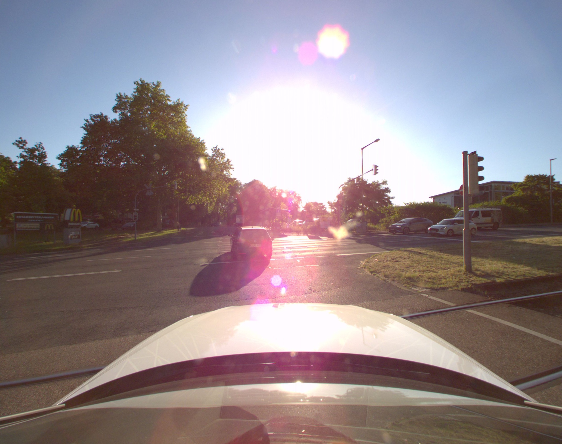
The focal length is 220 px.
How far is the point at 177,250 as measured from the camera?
48.0 feet

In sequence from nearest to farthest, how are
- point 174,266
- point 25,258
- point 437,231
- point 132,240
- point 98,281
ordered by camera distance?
point 98,281, point 174,266, point 25,258, point 437,231, point 132,240

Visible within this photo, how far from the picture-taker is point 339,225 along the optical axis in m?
24.9

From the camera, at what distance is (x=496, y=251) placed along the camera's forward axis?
9259 mm

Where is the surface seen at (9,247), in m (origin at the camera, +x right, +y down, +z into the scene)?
(-21.77, 2.00, 18.00)

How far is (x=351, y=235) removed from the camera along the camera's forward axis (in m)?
22.9

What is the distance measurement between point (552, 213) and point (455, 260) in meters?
44.6

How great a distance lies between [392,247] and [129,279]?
12.8m

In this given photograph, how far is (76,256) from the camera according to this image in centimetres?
1375

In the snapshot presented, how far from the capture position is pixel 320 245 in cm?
1474

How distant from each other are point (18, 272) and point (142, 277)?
6581 millimetres

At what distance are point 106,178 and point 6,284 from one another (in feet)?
80.6

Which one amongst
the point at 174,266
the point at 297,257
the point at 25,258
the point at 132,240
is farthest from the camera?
the point at 132,240

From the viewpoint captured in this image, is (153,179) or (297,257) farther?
(153,179)

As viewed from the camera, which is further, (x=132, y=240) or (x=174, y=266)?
(x=132, y=240)

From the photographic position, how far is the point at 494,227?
940 inches

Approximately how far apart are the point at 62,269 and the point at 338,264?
11.3 metres

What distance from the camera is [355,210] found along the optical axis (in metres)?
29.7

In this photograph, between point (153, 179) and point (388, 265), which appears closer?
point (388, 265)

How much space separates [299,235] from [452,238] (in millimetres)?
13797

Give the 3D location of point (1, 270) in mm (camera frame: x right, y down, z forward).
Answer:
(-12246, 2088, 9849)

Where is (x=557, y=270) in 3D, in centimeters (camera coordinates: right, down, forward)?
(771, 134, 578)

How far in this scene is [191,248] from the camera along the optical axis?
51.7 feet
